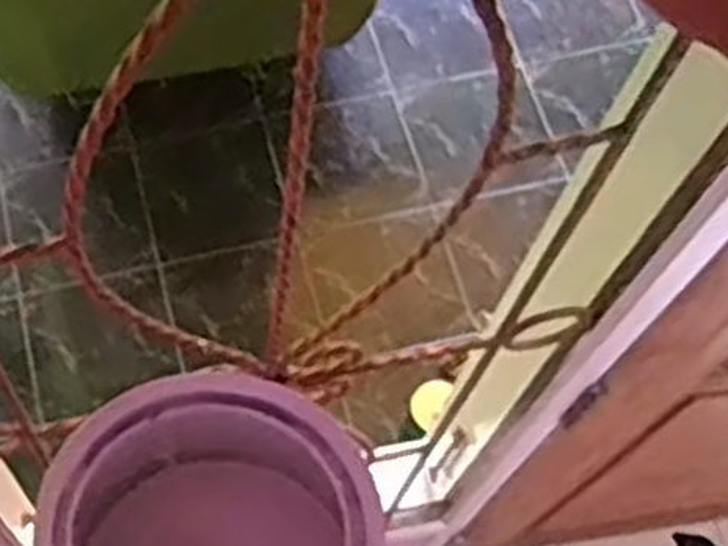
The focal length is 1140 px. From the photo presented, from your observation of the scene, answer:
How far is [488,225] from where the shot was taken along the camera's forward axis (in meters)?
2.394

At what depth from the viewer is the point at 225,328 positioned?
7.598 ft

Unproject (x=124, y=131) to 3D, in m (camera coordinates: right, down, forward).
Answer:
(-0.501, -0.294, 2.314)

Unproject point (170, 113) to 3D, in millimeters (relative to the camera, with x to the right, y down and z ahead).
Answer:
(-401, -325, 2292)

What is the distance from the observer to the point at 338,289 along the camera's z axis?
2419mm

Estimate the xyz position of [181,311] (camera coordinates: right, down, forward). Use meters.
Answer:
(-0.392, 0.082, 2.374)

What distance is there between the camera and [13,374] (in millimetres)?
2224

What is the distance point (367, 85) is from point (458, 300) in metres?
0.507

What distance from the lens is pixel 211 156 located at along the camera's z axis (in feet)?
7.581

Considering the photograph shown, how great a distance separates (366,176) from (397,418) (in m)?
0.546

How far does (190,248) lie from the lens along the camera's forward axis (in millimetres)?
2367

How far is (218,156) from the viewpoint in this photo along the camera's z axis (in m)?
2.304

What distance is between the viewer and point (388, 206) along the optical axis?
2483mm

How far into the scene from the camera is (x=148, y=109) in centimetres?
229.8
